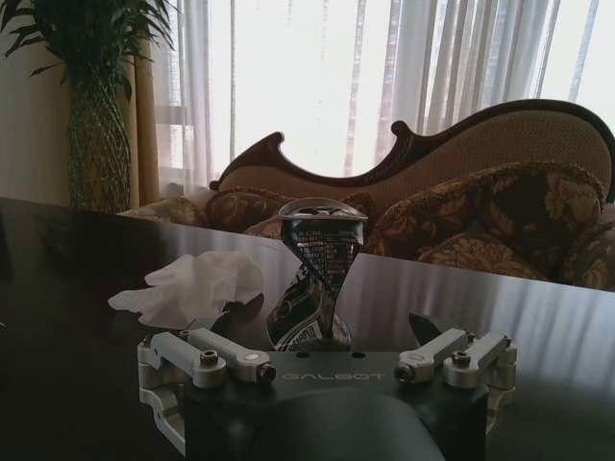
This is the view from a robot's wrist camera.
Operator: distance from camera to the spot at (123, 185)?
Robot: roughly 2.01 metres
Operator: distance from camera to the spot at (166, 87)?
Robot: roughly 2.51 metres
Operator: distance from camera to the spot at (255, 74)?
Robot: roughly 2.25 metres
